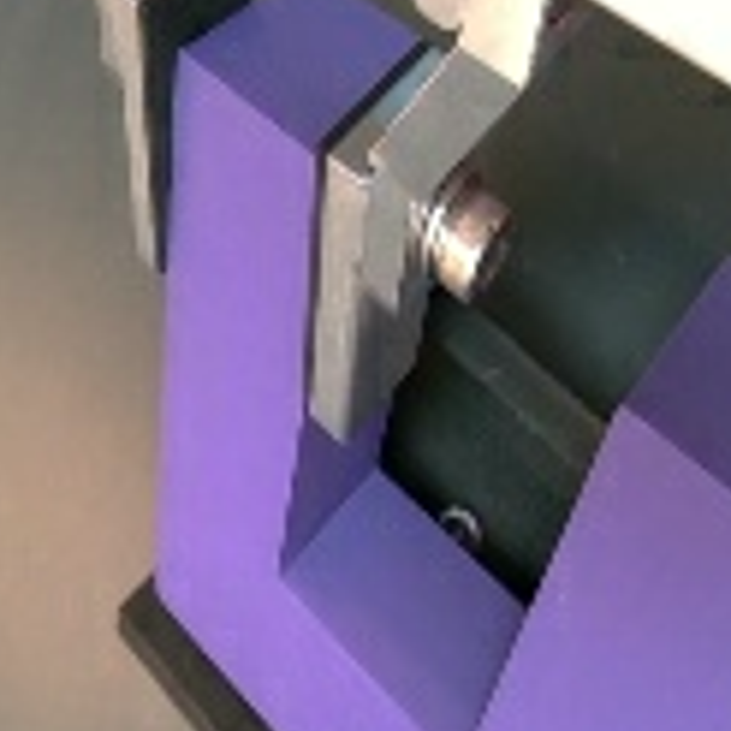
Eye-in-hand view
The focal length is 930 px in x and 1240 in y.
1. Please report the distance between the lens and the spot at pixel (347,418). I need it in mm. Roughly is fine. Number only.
138
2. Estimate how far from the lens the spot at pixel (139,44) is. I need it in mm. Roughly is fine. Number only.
126
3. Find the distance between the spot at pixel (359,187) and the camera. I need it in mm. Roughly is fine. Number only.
116
